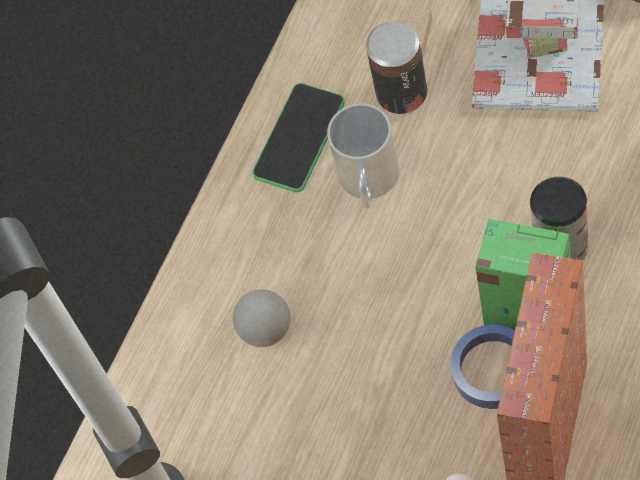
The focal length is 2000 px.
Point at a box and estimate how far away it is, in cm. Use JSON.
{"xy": [544, 371], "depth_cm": 206.3}
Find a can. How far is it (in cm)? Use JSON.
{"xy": [397, 67], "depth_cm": 244.7}
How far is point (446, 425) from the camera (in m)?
2.35
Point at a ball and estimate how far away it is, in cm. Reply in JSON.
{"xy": [261, 318], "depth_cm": 237.2}
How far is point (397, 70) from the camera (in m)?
2.45
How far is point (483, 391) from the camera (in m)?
2.34
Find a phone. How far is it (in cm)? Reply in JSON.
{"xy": [297, 138], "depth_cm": 254.5}
